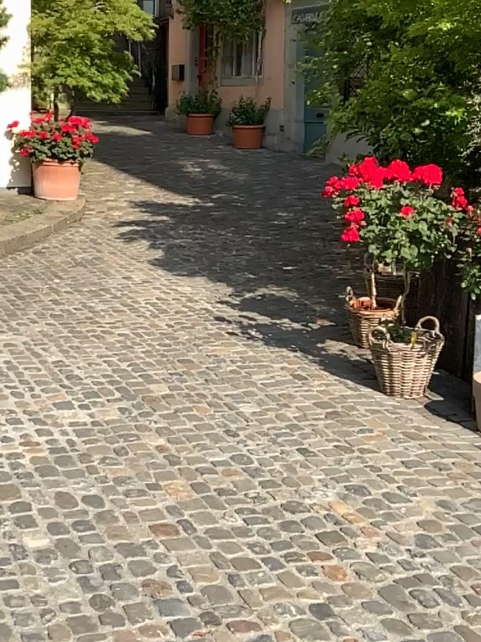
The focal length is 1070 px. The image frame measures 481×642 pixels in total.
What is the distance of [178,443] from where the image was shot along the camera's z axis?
4.38 metres

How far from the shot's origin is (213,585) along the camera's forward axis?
3224 mm

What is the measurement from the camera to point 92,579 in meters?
3.19

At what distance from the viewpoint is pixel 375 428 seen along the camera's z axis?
4.75 meters

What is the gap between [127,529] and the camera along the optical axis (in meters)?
3.55

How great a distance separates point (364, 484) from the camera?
4082mm

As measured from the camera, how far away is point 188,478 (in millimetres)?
4017

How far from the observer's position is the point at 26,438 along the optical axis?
4310 millimetres
